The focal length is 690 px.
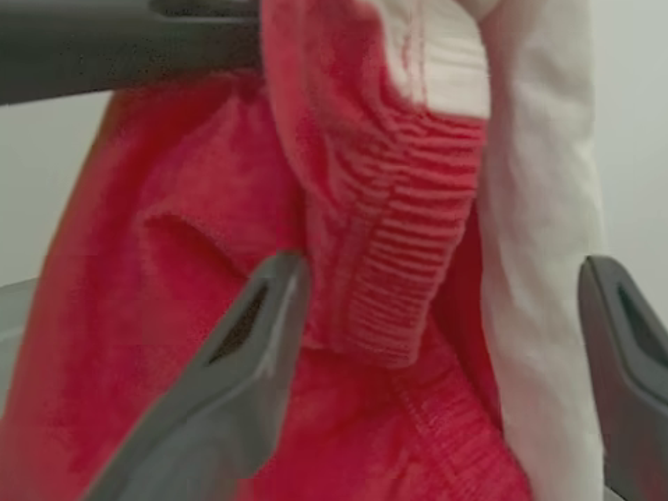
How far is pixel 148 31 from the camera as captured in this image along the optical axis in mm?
112

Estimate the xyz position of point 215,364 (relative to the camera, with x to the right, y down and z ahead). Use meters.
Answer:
(-0.014, 0.014, 0.087)

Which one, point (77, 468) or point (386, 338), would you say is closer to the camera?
point (386, 338)

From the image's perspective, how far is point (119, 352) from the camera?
0.133 metres

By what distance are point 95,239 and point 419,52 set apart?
0.235 feet

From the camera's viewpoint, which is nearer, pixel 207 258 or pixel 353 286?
pixel 353 286

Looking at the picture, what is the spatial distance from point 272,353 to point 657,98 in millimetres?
604

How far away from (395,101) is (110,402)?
0.082 meters

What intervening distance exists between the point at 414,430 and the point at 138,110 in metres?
0.077

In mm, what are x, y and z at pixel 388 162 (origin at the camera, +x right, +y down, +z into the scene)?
(7, -12, 92)

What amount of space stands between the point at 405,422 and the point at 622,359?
4.8cm

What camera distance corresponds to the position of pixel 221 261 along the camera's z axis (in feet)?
0.417

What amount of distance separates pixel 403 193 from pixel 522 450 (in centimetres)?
5.4

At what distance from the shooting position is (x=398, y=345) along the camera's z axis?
4.33 inches

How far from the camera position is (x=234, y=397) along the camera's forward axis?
0.270 ft

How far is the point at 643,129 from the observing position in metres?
0.608

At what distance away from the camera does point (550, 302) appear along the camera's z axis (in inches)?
4.44

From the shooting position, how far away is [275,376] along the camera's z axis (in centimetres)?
9.0

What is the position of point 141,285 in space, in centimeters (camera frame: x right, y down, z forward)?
(-3.5, 0.6, 13.2)

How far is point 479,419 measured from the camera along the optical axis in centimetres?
11.7
